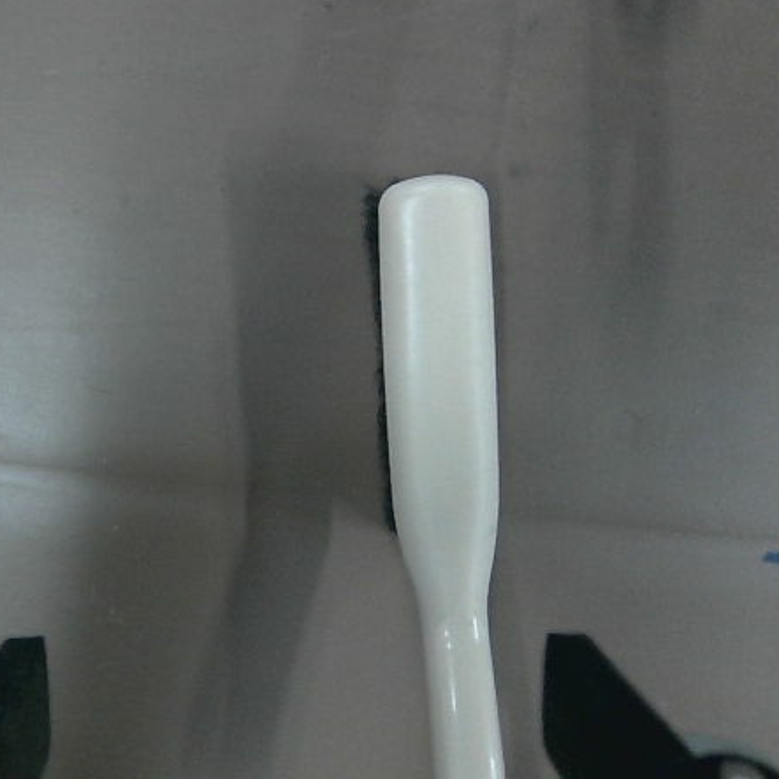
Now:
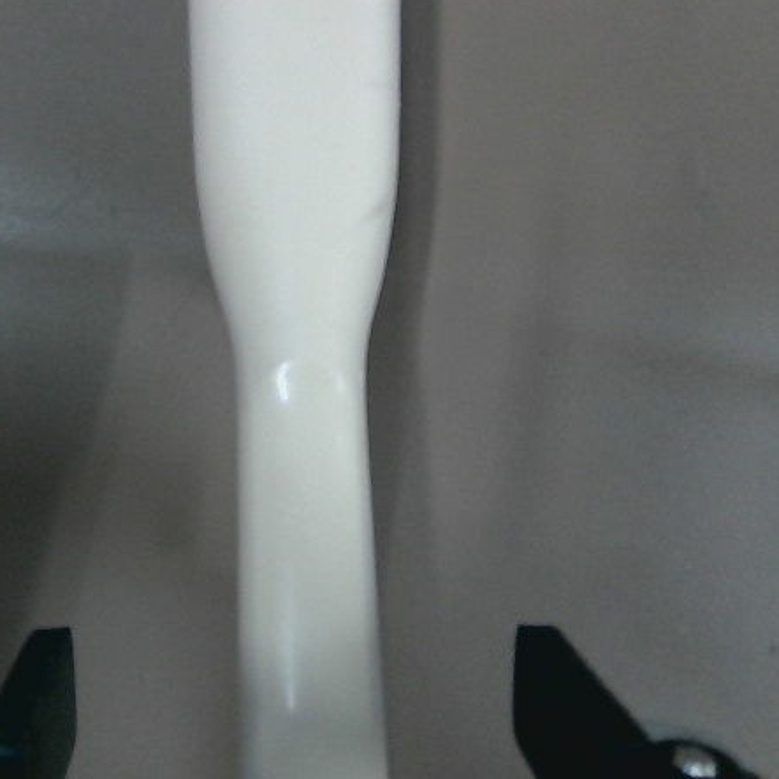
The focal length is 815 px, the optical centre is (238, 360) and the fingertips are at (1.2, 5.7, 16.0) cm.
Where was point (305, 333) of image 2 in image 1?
[457, 601]
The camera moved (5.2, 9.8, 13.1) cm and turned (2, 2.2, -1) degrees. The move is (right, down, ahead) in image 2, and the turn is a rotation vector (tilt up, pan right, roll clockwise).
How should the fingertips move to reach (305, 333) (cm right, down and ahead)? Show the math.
Same point in image 1: (457, 601)
Lens distortion: small
Without the rotation = (457, 601) rotated by (-2, -2.2, 1) degrees = (422, 633)
Parallax in y = 633 - 333 = 300 px
Pixels from centre = 633 - 360 = 273 px
Depth = (focal length × move down - pixels from centre × move ahead) / parallax = (815 × 9.8 - 273 × 13.1) / 300 = (7987 - 3576.3) / 300 = 4410.7 / 300 = 14.7 cm
Right of the camera = (x - centre x) × depth / focal length = (305 - 238) × 14.7 / 815 = 1.2 cm
Down from the camera = (y - centre y) × depth / focal length = (333 - 360) × 14.7 / 815 = -0.5 cm
Offset = (right, down, depth) - fingertips = (1.2, -0.5, 14.7) - (1.2, 5.7, 16.0) = (0.0, -6.2, -1.3) cm
Is that point where the fingertips would close? no
